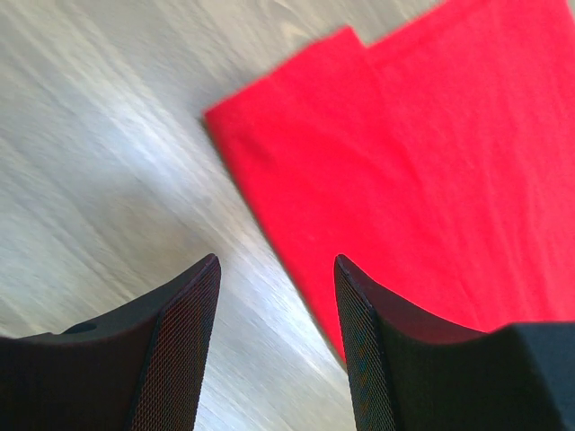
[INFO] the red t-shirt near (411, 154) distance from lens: 0.249 meters
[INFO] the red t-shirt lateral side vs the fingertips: Right
